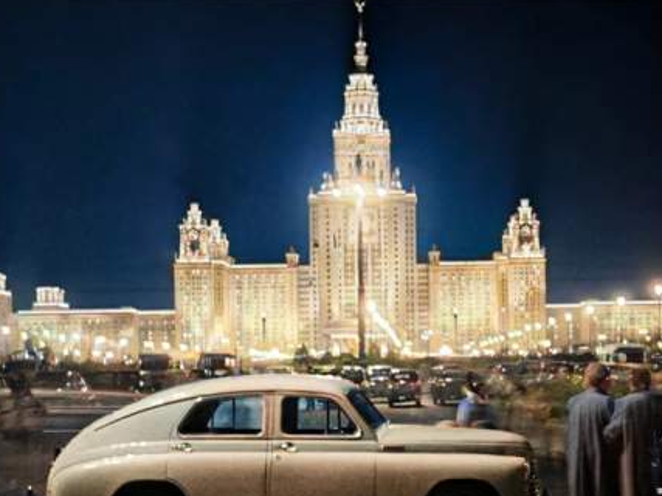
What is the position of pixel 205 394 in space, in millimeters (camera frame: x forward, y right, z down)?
(11674, -1163, 1358)

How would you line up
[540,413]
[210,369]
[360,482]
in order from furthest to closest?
[210,369] > [540,413] > [360,482]

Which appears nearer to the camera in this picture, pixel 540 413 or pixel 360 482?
pixel 360 482

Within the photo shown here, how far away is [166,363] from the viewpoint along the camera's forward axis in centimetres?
7630

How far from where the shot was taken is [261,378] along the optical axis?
38.7ft

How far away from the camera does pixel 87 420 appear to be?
103ft

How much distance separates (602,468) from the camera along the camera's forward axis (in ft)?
37.4

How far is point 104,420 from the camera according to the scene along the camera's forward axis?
1199cm

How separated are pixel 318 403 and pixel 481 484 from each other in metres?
1.66

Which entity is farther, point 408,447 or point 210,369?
point 210,369

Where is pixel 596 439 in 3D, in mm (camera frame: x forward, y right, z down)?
(11460, 2426, 1752)

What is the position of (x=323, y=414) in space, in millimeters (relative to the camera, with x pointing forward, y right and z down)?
(11572, -71, 1534)

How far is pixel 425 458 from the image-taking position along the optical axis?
37.2 feet

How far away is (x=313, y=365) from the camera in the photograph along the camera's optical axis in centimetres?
7514

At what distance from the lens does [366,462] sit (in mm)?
11352

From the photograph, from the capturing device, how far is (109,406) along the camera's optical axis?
37398 mm

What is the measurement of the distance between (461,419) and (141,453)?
13.0ft

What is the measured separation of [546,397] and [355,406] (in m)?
24.6

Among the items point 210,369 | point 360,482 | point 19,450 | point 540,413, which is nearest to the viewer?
point 360,482

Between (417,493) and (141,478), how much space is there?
250cm

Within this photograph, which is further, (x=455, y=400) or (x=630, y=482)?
(x=455, y=400)

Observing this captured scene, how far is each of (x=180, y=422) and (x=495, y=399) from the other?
24.3 meters

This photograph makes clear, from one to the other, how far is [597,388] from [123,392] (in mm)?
35428
